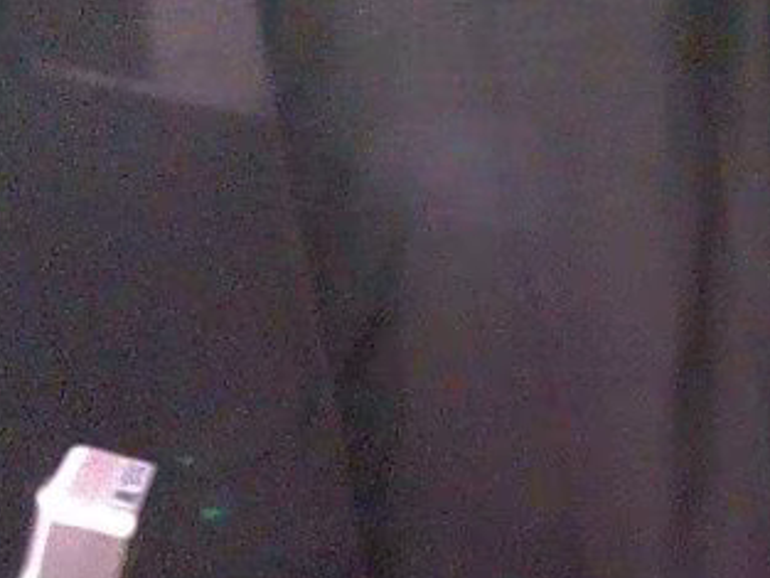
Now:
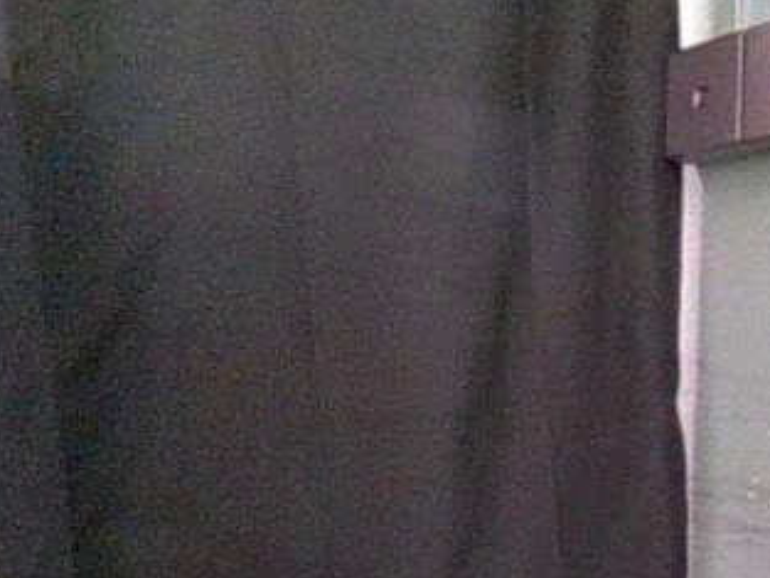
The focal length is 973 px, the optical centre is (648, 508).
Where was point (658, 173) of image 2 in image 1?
out of view
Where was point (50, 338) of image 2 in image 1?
[325, 338]
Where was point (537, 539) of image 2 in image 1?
[756, 481]
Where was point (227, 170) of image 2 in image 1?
[454, 169]
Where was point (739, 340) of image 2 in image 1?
out of view
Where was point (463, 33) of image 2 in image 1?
[649, 6]
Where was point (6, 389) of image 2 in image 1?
[296, 387]
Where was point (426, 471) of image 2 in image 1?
[650, 425]
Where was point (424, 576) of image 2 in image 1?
[656, 523]
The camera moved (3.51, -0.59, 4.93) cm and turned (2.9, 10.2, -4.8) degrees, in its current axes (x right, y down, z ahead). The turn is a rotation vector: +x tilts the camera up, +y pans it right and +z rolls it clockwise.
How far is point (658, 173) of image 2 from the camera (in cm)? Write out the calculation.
In image 1: out of view, so can't triangulate
Estimated depth ≈ 80.1 cm
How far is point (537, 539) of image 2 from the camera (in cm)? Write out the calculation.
In image 1: (756, 481)
Lens distortion: small
Without the rotation = (756, 481) rotated by (-2.9, -10.2, 4.8) degrees = (582, 532)
Shift in x = 582 - 537 = 45 px
Pixels from centre = 582 - 648 = -66 px
Depth = (focal length × move right - pixels from centre × move ahead) / shift = (973 × 3.51 - (-66) × 4.93) / 45 = (3415.23 - (-325.38)) / 45 = 3740.61 / 45 = 83.1 cm
